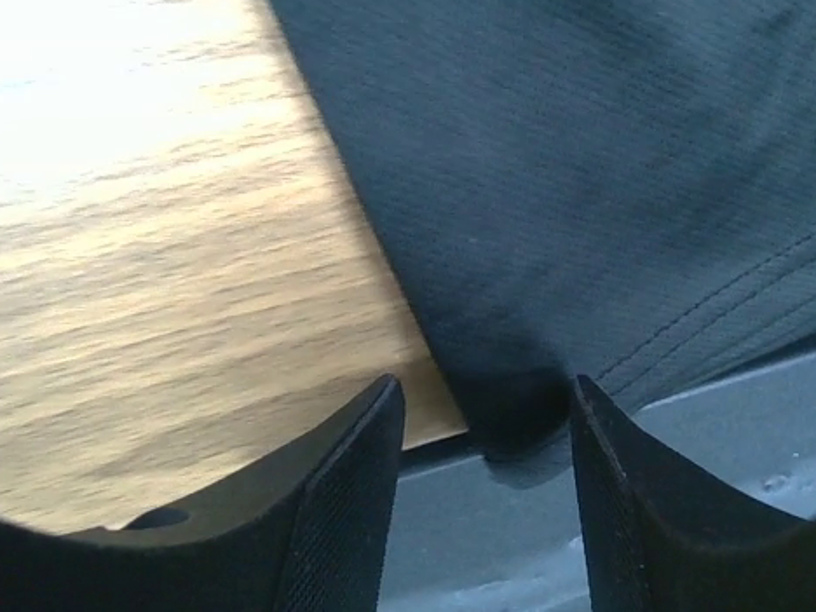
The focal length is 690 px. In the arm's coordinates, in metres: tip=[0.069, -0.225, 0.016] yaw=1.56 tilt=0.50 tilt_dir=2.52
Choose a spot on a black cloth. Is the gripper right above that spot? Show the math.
Black cloth: pixel (663, 128)
Spot straight below the gripper: (475, 381)
Offset right in the picture ~ 0.041 m
Offset up in the picture ~ 0.052 m
Picture right, in the arm's axes = (cos(yaw), sin(yaw)) = (cos(1.56), sin(1.56)) = (0.011, 1.000)
Picture up, in the arm's axes = (-sin(yaw), cos(yaw)) = (-1.000, 0.011)
Move = offset right * picture right + offset up * picture up = 0.041 * (0.011, 1.000) + 0.052 * (-1.000, 0.011) = (-0.052, 0.042) m
Target = tip + move = (0.069, -0.225) + (-0.052, 0.042) = (0.017, -0.183) m
Distance to move = sqrt((-0.052)**2 + 0.042**2) = 0.067 m
Lined up (within 0.02 m)? 0.067 >= 0.02, so no
